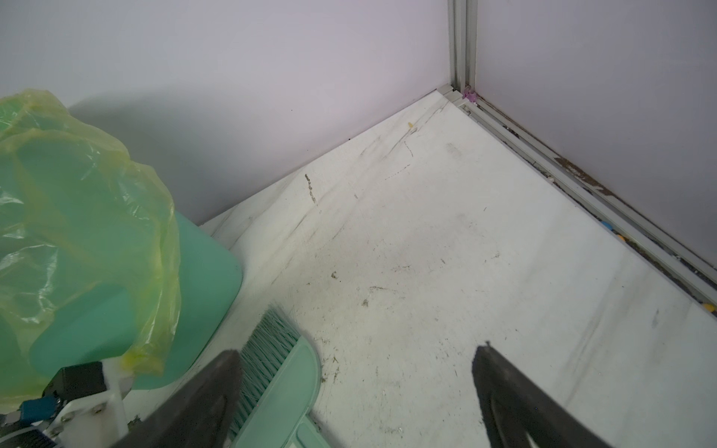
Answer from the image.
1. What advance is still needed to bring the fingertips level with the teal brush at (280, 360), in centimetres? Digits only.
13.3
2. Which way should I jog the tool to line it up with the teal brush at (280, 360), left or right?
left
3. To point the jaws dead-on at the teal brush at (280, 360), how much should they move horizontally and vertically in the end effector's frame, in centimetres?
left 8.4; down 18.7
